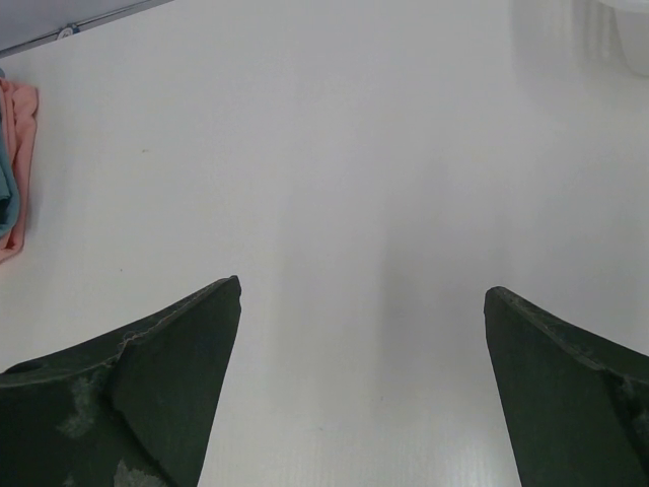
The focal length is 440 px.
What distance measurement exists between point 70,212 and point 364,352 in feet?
1.10

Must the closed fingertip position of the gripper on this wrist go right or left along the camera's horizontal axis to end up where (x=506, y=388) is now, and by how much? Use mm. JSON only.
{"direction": "right", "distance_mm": 40}

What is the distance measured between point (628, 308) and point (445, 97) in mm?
183

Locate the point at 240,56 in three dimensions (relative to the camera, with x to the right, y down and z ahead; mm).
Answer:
(-75, -172, 411)

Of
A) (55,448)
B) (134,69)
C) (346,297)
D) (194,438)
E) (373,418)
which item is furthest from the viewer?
(134,69)

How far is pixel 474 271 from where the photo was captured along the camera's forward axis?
26.6 centimetres

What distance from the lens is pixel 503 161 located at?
0.28 metres

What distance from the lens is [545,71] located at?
282 mm

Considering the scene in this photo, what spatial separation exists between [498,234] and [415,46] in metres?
0.17

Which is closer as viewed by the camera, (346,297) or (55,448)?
(55,448)

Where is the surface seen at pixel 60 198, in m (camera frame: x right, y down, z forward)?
(-0.263, -0.045, 0.466)

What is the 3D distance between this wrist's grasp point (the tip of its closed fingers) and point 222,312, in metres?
0.04

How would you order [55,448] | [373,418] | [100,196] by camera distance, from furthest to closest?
1. [100,196]
2. [373,418]
3. [55,448]

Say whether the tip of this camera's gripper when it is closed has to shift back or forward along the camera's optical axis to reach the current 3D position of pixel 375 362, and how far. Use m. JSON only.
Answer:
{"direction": "forward", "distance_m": 0.128}

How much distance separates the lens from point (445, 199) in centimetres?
28.7

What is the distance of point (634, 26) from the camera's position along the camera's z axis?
210 mm

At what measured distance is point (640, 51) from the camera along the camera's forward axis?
22.8 cm

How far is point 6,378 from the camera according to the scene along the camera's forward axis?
7.2cm

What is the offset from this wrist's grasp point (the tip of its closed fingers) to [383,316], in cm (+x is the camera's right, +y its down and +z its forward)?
(2.7, 3.0, 13.4)

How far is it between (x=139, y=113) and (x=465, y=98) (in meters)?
0.32

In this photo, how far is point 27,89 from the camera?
1.745 ft

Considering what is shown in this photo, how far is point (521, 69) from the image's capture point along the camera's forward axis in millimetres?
290

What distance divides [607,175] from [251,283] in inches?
9.87

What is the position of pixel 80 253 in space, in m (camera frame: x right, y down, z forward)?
(-0.224, 0.009, 0.428)

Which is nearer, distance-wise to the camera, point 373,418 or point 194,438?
point 194,438

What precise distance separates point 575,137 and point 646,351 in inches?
5.25

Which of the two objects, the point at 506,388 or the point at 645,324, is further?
the point at 645,324
